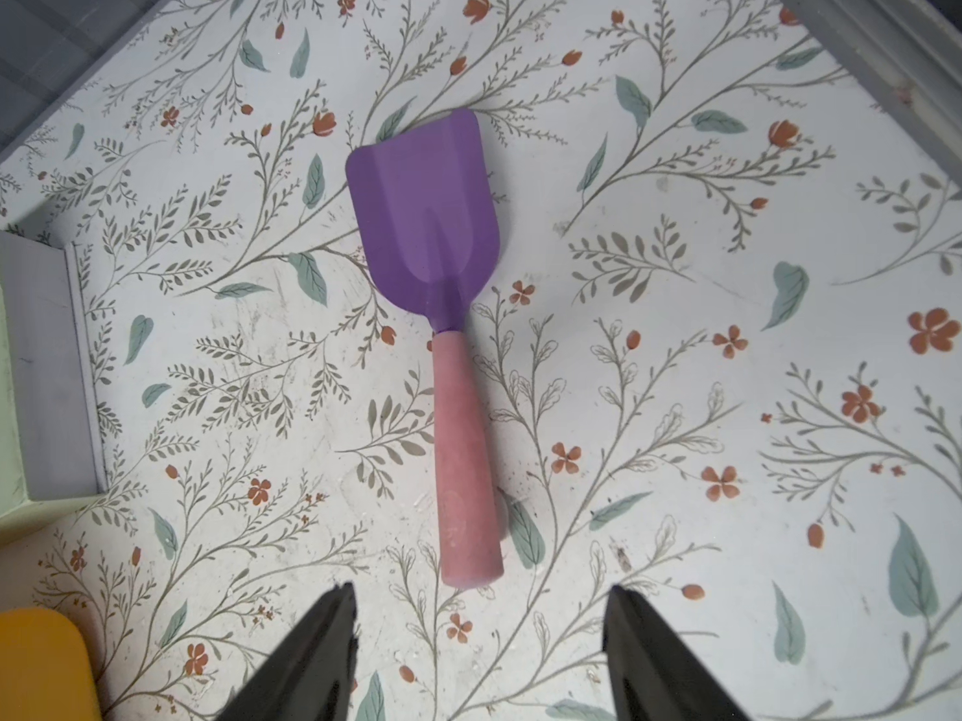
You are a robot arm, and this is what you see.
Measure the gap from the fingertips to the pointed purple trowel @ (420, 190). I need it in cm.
18.4 cm
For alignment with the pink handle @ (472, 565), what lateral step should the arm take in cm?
0.6 cm to the left
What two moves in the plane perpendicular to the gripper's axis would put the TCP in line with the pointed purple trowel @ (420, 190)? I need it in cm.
3.5 cm to the left, then 6.4 cm up
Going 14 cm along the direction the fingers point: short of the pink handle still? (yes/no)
no
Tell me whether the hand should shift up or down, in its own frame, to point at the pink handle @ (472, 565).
down
